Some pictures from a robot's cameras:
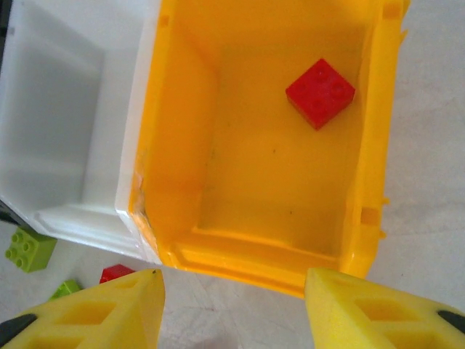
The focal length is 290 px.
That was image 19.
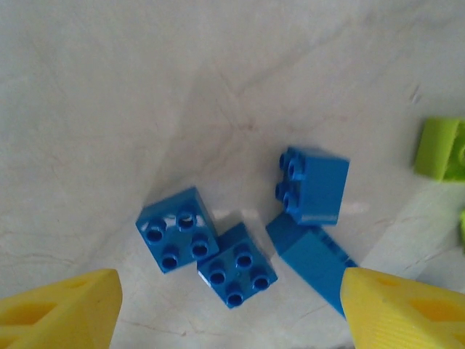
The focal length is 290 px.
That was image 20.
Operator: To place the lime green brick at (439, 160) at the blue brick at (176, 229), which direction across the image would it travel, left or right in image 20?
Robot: Left.
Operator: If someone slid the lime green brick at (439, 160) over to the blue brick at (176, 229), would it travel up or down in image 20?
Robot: Down.
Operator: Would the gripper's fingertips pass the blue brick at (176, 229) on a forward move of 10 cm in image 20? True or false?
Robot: True.
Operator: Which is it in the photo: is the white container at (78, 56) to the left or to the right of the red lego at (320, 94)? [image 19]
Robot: Left.
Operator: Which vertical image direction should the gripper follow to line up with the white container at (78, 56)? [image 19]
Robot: Up.
